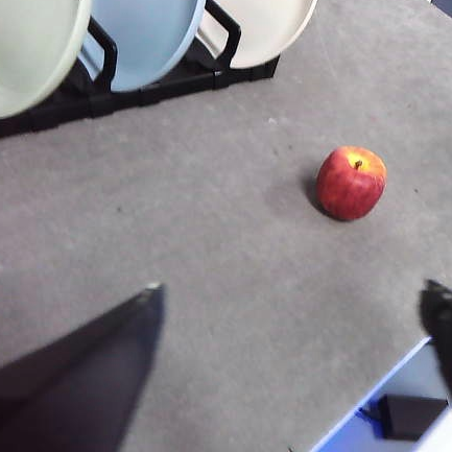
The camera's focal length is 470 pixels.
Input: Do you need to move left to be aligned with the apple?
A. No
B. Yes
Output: A. No
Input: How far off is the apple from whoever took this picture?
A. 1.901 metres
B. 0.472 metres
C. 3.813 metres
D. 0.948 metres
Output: B. 0.472 metres
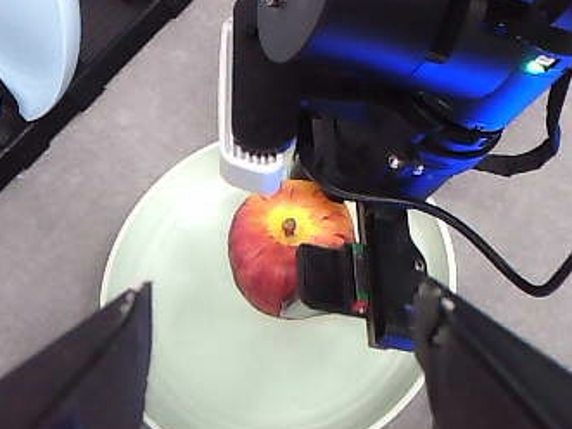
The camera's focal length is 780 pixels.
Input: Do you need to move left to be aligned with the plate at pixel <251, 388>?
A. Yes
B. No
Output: A. Yes
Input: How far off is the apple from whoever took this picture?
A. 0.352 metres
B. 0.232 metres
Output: A. 0.352 metres
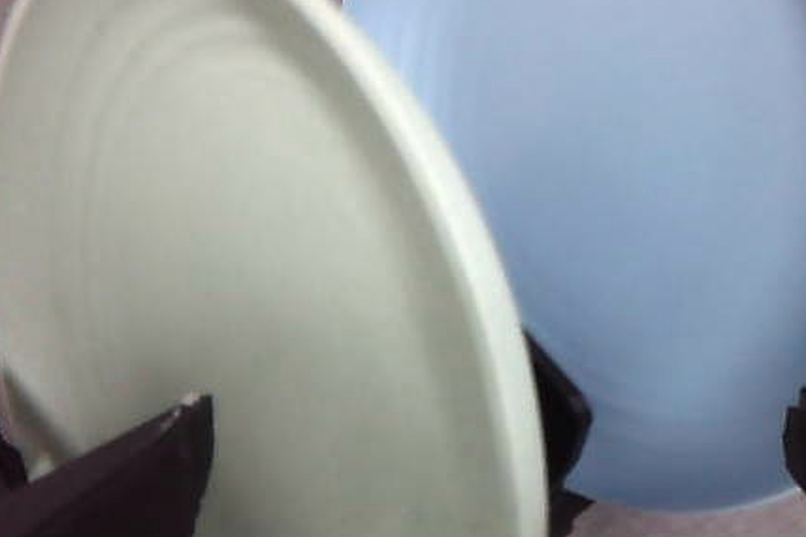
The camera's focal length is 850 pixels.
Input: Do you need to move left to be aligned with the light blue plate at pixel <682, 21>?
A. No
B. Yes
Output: A. No
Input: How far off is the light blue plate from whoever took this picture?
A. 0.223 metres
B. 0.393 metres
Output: A. 0.223 metres
